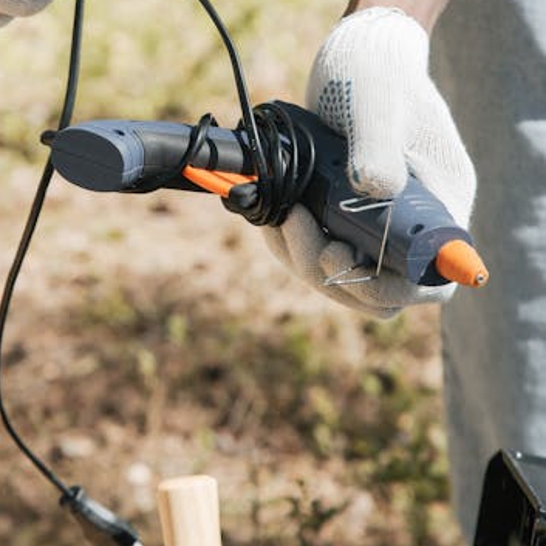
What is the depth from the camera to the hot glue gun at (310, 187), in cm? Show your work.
Edge pixels: (42, 134), (483, 262)
Real size parallel to the image plane ≈ 21.3 cm
Apparent size = √((483 − 42)² + (262 − 134)²) = 459 px
Focal length ≈ 3700 px
Distance from the camera = focal length × real size ÷ apparent size = 3700 × 21.3 ÷ 459 = 171.7 cm
